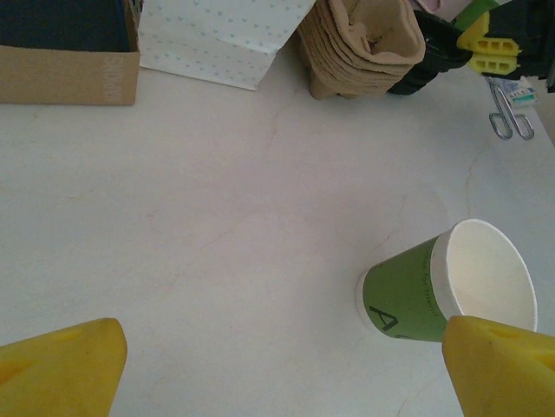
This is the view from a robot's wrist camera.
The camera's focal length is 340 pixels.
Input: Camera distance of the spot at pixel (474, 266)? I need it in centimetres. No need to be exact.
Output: approximately 26 cm
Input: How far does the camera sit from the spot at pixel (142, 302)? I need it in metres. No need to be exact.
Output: approximately 0.23 m
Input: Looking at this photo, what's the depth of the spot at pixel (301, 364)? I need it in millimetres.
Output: approximately 261 mm
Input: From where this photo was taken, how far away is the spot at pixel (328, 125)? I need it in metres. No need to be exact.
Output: approximately 0.36 m
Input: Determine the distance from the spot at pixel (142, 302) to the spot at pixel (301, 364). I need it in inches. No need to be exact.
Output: approximately 5 in
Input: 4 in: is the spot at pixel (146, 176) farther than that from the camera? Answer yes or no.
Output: yes
